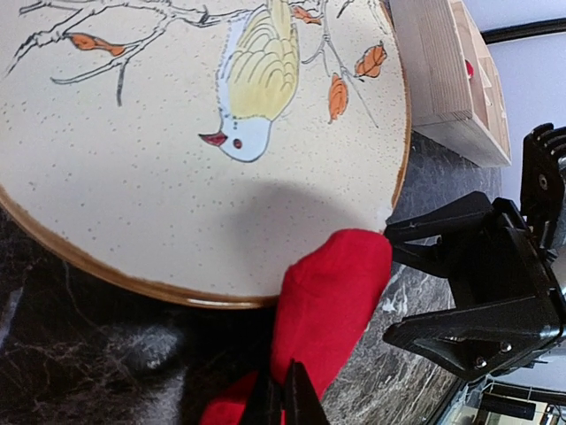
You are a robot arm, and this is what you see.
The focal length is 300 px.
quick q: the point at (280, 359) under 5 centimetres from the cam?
No
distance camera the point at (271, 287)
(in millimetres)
Roughly 93 millimetres
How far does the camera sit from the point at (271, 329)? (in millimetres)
Roughly 124 millimetres
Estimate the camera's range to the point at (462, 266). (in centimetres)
Roughly 17.7 centimetres
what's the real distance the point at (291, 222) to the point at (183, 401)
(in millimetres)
Roughly 80 millimetres
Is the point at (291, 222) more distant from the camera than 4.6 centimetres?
Yes
